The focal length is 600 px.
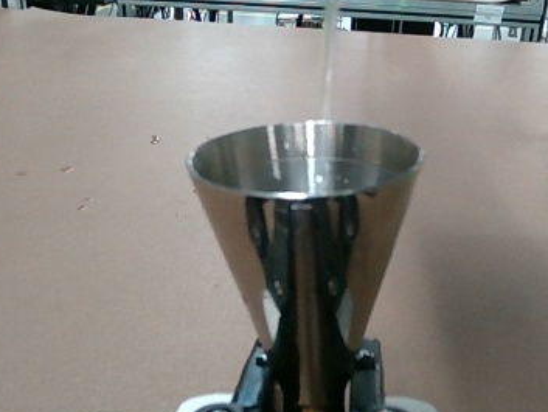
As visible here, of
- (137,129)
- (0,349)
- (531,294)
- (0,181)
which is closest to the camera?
(0,349)

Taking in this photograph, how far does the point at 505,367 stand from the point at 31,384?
214mm

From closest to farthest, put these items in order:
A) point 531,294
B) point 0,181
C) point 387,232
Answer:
1. point 387,232
2. point 531,294
3. point 0,181

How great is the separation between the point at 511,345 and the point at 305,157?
0.208m

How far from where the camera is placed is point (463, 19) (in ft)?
5.321

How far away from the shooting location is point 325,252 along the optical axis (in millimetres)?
109

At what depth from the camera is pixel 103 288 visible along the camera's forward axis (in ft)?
1.127

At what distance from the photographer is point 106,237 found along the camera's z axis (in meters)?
0.392

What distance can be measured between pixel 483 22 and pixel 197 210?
1.461 meters

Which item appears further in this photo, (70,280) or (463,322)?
(70,280)

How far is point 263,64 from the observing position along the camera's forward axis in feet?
2.685

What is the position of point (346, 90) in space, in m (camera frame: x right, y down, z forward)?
(0.088, -0.138, 0.712)

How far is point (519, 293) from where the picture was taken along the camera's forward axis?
1.105 feet

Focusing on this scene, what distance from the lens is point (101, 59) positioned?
2.658 feet

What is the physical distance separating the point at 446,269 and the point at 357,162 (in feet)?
0.808

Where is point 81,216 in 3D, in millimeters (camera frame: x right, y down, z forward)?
(-125, 6, 418)

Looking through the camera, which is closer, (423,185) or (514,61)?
(423,185)

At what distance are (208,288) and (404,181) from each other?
0.808ft

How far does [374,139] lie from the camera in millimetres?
133

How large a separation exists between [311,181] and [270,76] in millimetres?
638

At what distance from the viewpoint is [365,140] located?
5.33 inches

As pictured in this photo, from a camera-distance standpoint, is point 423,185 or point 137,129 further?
point 137,129

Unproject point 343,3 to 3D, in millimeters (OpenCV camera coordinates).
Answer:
(192, -554, 1608)
